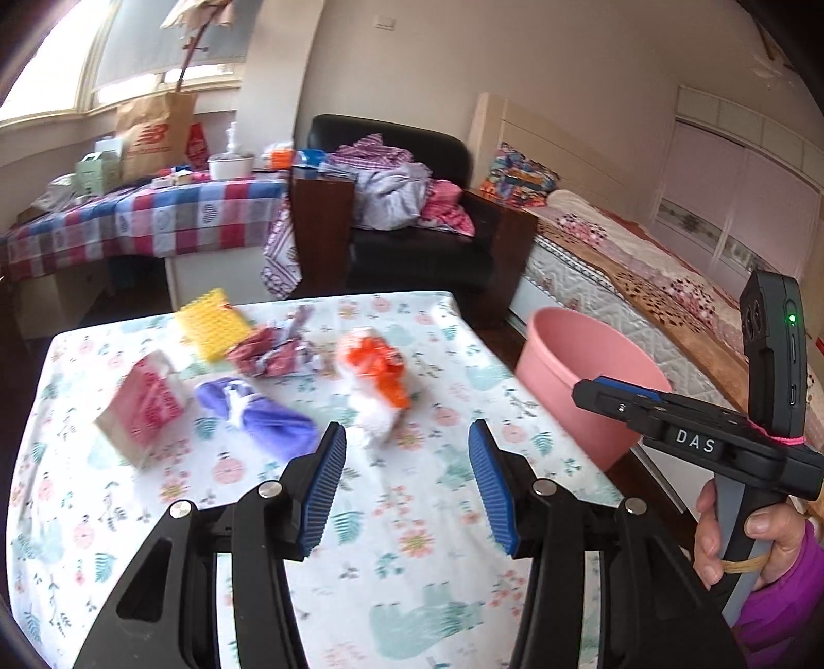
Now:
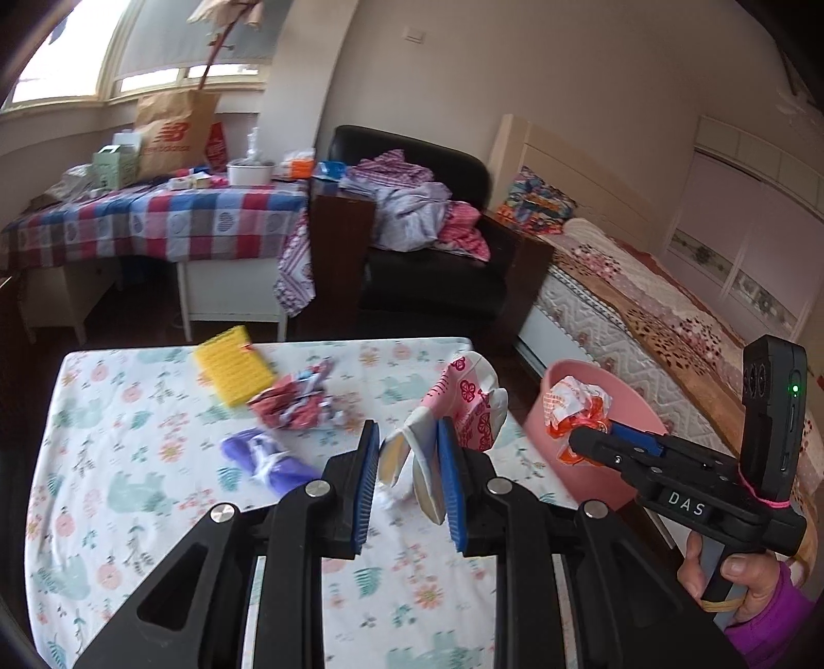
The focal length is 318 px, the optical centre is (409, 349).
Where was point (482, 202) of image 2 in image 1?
[464, 180]
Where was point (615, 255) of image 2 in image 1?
[601, 223]
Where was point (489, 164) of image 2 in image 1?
[468, 143]
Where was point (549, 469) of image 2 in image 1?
[543, 409]
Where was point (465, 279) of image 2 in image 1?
[450, 253]
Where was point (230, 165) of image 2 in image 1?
[211, 160]
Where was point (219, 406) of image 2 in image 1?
[199, 363]
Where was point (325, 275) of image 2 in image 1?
[310, 257]
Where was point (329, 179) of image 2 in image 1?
[309, 167]
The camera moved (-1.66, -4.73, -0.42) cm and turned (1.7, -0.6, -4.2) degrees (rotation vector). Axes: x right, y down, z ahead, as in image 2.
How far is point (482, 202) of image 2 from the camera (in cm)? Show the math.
Match in image 1: (464, 180)
Lens distortion: too large to triangulate
Depth: about 148.3 cm
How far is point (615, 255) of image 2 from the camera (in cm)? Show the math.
Match in image 1: (601, 223)
Lens distortion: too large to triangulate
Depth: about 119.7 cm
